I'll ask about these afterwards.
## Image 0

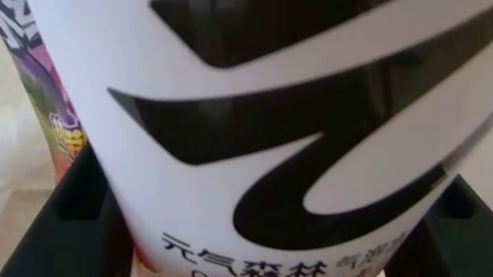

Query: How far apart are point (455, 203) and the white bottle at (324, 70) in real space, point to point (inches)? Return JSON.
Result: {"answer_in": 2.4}
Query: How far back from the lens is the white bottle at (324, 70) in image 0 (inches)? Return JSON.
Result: {"answer_in": 1.8}
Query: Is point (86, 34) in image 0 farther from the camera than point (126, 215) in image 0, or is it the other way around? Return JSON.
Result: {"answer": "point (126, 215) in image 0"}
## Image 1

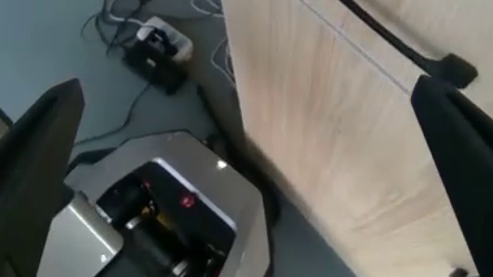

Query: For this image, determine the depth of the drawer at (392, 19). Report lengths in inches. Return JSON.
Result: {"answer_in": 11.9}
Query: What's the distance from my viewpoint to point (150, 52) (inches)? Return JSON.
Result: {"answer_in": 50.6}
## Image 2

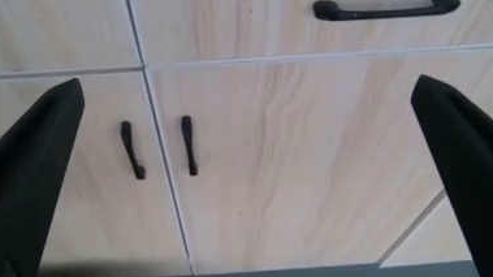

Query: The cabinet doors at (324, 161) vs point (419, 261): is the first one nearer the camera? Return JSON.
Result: {"answer": true}
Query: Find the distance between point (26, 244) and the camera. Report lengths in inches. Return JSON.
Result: {"answer_in": 3.3}
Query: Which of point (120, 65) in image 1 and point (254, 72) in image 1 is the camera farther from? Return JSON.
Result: {"answer": "point (120, 65) in image 1"}
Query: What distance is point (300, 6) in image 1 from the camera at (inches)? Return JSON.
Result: {"answer_in": 15.5}
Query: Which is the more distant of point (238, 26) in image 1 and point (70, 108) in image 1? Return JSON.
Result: {"answer": "point (238, 26) in image 1"}
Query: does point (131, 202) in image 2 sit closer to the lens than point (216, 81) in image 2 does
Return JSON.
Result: {"answer": false}
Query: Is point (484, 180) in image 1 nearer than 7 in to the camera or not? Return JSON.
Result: {"answer": true}
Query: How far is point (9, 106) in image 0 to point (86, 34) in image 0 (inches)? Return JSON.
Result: {"answer_in": 7.0}
